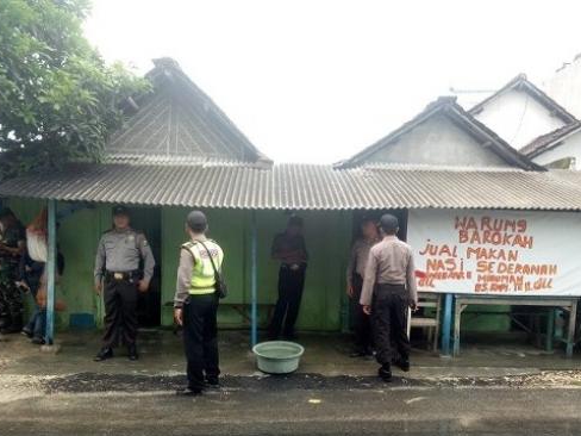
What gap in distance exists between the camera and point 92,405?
5.20 meters

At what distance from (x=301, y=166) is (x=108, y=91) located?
3512 mm

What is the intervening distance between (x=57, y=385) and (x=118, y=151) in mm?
4111

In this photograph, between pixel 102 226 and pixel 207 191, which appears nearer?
pixel 207 191

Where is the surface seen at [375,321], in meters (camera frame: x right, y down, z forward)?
(1.09, 1.31, 6.04)

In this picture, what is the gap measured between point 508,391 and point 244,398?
3.22 metres

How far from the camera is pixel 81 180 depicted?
23.5 ft

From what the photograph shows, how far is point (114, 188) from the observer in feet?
22.4

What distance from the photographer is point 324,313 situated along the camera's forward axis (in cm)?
844

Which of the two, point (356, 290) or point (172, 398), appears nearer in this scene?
point (172, 398)

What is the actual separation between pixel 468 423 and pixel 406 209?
3007 mm

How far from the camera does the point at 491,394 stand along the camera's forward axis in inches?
222

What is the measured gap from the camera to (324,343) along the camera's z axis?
772cm

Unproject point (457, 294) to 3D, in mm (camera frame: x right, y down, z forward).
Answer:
(2489, 1141, 6999)

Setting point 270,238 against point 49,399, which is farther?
point 270,238

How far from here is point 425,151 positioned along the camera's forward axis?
896 centimetres

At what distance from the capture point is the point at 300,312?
332 inches

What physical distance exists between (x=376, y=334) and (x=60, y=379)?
391 centimetres

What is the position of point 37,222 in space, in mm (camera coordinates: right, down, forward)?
(-3728, 61, 7263)

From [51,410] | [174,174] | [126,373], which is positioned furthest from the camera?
[174,174]

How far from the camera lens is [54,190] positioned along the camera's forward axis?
6726 millimetres

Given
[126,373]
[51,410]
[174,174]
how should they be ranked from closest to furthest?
[51,410] → [126,373] → [174,174]

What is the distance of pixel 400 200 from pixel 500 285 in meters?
2.03
